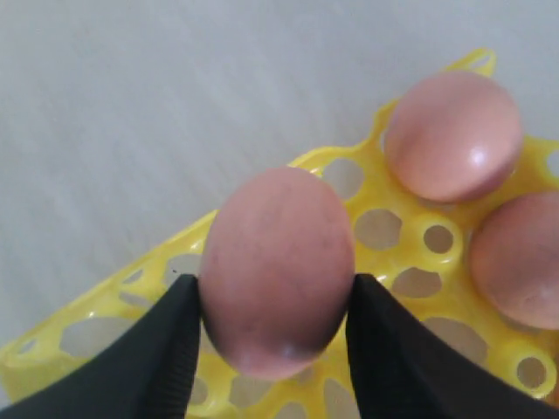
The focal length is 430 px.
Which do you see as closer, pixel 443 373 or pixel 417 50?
pixel 443 373

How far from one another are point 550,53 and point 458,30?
0.042 m

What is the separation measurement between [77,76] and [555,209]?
220mm

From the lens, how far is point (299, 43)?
8.40 inches

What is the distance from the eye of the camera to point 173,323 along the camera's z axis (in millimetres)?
87

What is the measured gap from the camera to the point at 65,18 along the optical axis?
0.231 m

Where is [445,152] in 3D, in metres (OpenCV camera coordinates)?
(0.053, -0.012, 0.137)

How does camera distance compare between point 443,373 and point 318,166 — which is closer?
point 443,373

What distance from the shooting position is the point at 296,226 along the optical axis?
102 mm

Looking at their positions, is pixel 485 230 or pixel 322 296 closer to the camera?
pixel 322 296

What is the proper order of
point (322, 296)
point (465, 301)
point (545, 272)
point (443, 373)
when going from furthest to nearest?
point (465, 301) > point (545, 272) > point (322, 296) > point (443, 373)

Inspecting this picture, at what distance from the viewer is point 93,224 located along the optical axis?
21.3 cm

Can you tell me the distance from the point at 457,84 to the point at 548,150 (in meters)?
0.073

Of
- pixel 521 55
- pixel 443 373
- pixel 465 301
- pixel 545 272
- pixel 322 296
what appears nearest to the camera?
pixel 443 373

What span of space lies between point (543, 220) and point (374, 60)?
113mm

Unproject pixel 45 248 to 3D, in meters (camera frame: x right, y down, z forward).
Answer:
(-0.115, 0.028, 0.215)

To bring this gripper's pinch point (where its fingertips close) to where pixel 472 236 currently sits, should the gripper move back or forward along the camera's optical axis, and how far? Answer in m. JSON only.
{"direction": "forward", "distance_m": 0.031}

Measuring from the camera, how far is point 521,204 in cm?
13.6

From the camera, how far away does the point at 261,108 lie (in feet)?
0.692

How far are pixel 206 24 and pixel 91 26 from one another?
0.062 metres

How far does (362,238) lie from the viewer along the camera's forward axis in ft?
0.621

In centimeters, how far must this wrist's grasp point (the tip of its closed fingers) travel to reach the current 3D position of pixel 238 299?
2.5

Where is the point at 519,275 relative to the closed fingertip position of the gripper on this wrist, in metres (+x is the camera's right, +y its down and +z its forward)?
(0.071, -0.008, 0.006)

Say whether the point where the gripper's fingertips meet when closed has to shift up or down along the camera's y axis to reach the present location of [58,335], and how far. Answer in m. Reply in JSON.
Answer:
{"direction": "down", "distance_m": 0.037}

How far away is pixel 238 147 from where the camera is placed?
0.209 meters

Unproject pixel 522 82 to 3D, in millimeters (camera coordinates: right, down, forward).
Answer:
(111, -50, 198)

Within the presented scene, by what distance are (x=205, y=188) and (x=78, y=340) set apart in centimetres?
9.4
